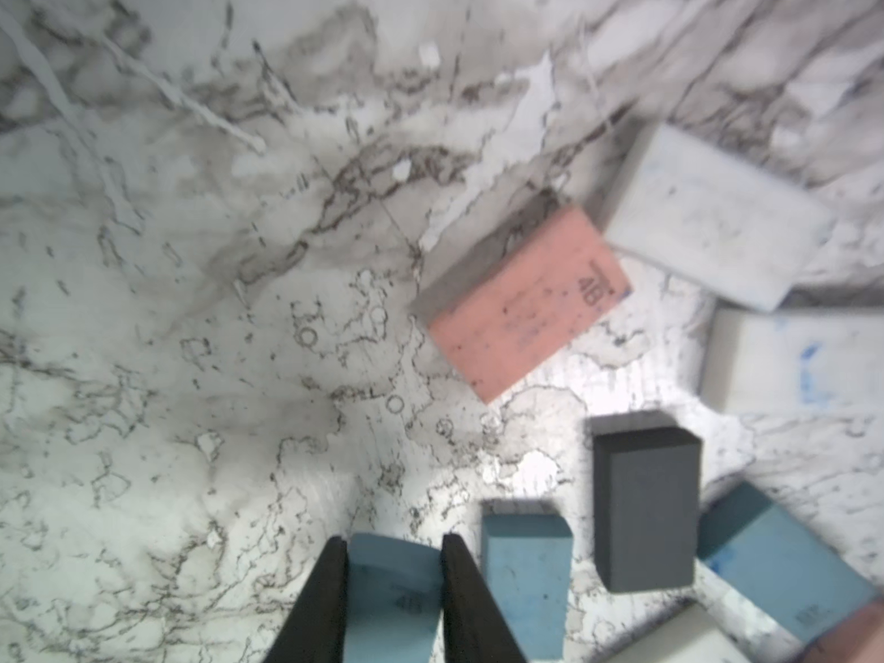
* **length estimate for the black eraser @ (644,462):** 4.5 cm.
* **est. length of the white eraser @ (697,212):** 4.5 cm.
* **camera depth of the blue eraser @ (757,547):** 10.3 cm.
